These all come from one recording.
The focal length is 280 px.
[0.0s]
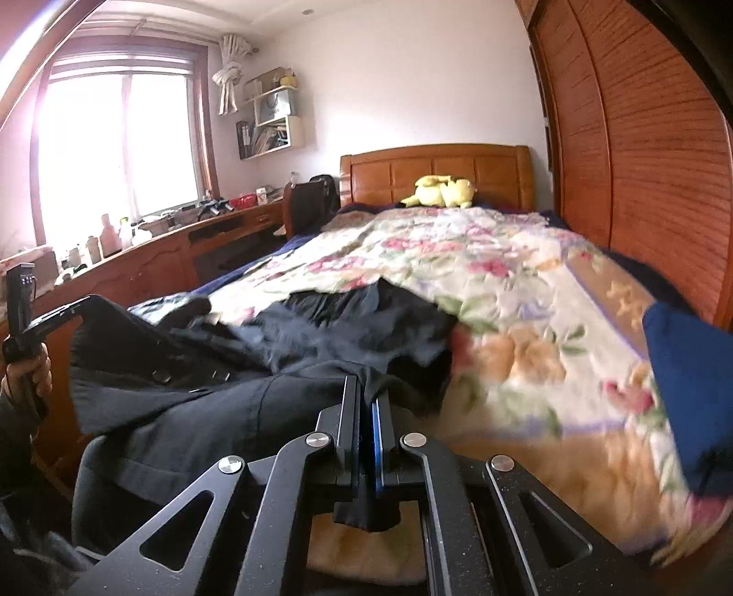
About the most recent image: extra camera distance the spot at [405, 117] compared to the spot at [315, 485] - 1.62 m
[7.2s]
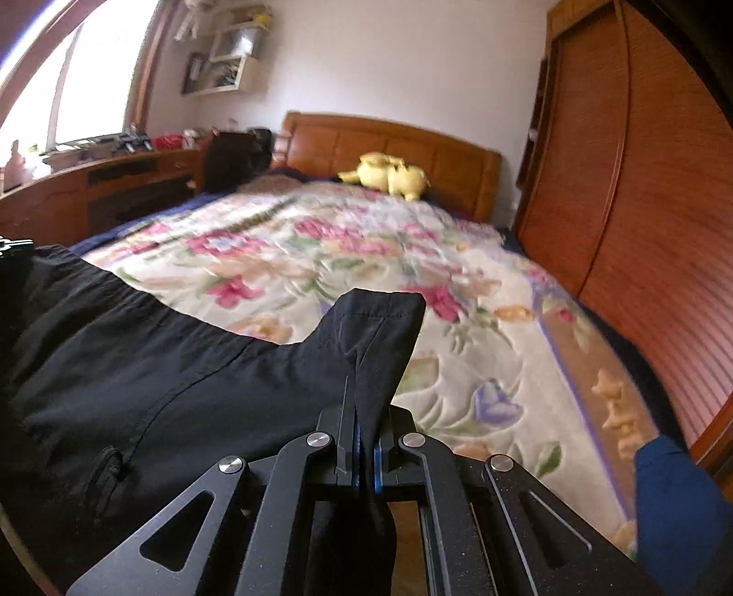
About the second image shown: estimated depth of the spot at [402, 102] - 1.39 m
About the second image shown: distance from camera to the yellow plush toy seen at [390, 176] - 1.27 m
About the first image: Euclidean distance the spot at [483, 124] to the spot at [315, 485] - 2.18 m
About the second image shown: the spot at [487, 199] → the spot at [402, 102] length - 0.80 m
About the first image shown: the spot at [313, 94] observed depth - 1.76 m
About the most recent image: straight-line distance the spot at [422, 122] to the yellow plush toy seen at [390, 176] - 0.58 m
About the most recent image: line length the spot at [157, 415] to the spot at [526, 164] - 1.96 m
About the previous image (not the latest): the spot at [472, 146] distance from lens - 1.60 m
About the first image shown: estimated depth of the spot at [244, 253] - 1.73 m
